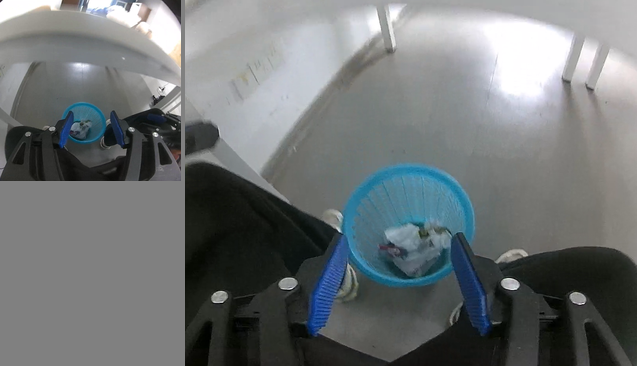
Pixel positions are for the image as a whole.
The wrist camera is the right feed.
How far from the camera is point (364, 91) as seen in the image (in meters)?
1.085

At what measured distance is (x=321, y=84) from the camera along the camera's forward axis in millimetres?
1001

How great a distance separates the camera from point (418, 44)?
1277mm

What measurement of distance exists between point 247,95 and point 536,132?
1.076 m

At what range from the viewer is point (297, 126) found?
93.3cm

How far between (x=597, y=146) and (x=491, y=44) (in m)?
0.852

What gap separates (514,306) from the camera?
2.56 inches

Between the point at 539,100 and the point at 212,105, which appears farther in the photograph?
the point at 539,100

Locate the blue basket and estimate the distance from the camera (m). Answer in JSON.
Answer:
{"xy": [361, 214], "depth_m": 0.547}

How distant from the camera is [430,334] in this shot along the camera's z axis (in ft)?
1.817

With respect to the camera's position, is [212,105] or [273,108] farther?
[273,108]

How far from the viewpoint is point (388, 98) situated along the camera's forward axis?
1034 mm

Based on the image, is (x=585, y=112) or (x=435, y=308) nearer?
(x=435, y=308)

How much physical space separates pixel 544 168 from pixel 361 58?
107.8cm

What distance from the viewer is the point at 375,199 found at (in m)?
0.576

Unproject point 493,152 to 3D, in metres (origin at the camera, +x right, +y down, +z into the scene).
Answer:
(0.295, -0.108, 0.828)

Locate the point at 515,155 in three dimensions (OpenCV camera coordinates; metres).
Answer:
(0.375, -0.097, 0.813)

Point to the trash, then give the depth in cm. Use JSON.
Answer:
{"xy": [414, 249], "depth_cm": 62.1}

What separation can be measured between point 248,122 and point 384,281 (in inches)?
27.72
